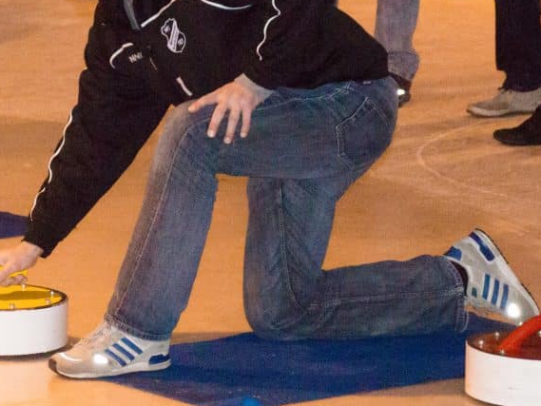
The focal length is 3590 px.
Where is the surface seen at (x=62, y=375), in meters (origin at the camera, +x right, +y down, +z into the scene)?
(-0.42, 0.34, 7.18)

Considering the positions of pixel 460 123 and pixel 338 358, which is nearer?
pixel 338 358

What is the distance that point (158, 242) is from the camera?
6.99 m

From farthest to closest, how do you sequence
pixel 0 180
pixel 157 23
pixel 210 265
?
pixel 0 180
pixel 210 265
pixel 157 23

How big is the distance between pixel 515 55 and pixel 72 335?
15.4 ft

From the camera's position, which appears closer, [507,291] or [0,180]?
[507,291]

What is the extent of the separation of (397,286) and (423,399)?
2.52 feet

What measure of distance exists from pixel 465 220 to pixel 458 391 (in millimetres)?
2761

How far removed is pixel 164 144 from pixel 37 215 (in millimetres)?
513

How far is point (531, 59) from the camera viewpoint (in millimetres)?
12203

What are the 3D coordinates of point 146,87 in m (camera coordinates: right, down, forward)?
(-0.25, -0.24, 7.36)

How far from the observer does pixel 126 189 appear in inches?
411

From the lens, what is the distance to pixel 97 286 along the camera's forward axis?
8.49 m

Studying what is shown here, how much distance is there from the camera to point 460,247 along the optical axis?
7.86 metres

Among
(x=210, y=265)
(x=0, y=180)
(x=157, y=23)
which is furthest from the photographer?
(x=0, y=180)

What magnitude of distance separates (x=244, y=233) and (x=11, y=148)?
2036mm

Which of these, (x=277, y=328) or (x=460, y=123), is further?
(x=460, y=123)

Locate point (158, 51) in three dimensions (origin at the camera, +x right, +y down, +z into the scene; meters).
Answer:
(-0.22, -0.30, 7.07)

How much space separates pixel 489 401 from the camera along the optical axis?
6.86 metres

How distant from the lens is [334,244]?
30.4 feet

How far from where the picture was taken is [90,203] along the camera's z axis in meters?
7.42

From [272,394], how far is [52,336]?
682mm

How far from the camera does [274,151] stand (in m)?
7.08
